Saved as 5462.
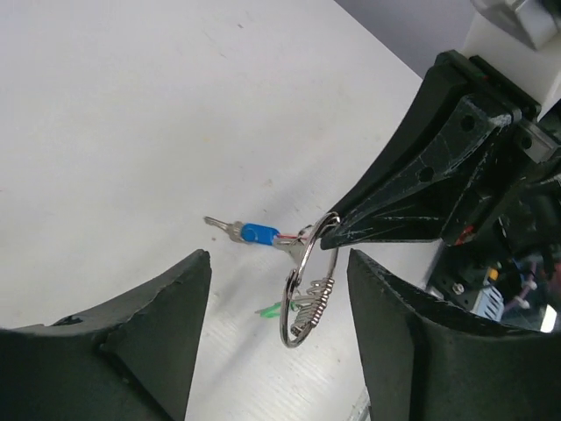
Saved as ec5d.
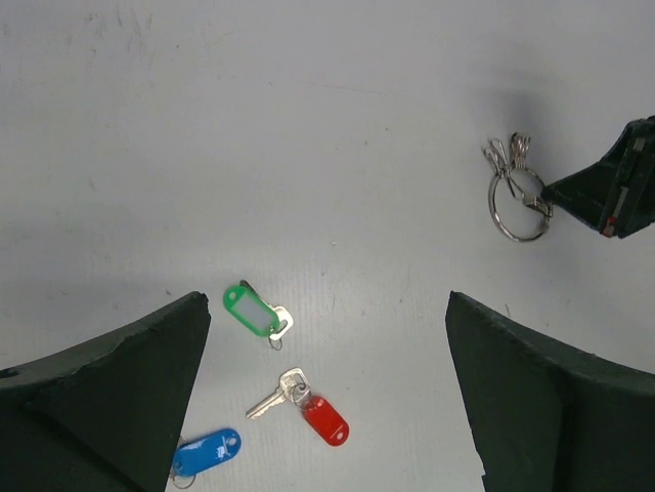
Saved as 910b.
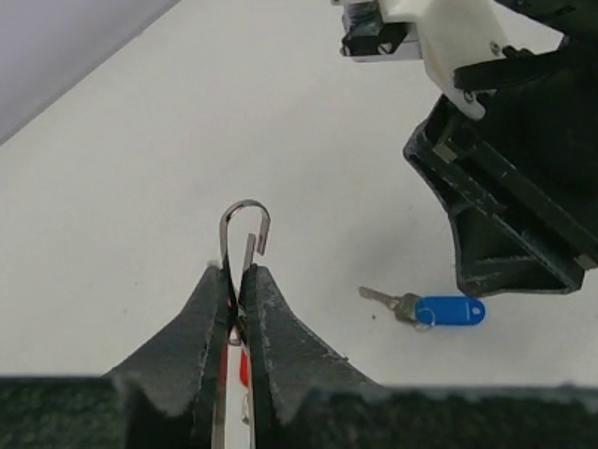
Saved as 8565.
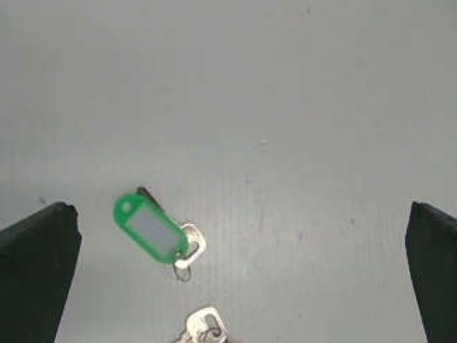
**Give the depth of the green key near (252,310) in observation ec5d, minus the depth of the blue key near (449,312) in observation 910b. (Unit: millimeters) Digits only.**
-113

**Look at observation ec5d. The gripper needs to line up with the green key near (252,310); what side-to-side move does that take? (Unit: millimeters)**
left by 59

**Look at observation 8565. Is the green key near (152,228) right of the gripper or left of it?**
left

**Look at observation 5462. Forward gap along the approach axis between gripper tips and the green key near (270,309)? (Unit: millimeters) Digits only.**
76

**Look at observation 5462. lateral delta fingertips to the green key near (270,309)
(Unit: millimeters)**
left by 12

